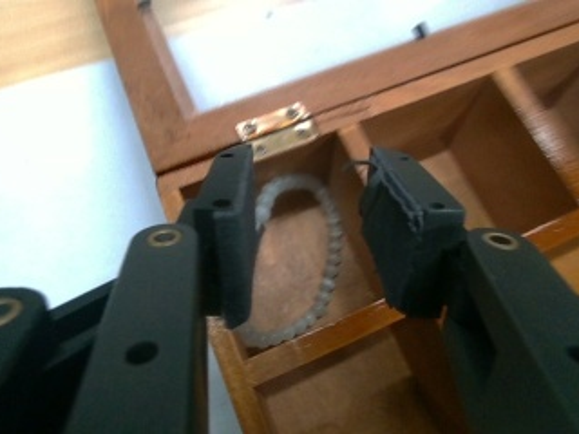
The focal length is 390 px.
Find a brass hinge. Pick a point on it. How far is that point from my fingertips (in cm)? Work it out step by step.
Where the fingertips would meet: at (301, 200), depth ≈ 10.8 cm
Brass hinge: at (283, 131), depth ≈ 13.3 cm
Forward = object depth - fingertip depth = 13.3 - 10.8 = 2.5 cm
Right of the fingertips ≈ -0.5 cm
Down from the fingertips ≈ -2.4 cm
Straight-line distance = sqrt(forward^2 + right^2 + down^2) = sqrt(2.5^2 + (-0.5)^2 + (-2.4)^2) = 3.5 cm
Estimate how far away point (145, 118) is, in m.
0.138
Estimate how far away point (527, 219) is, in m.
0.153
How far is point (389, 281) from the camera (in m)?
0.090
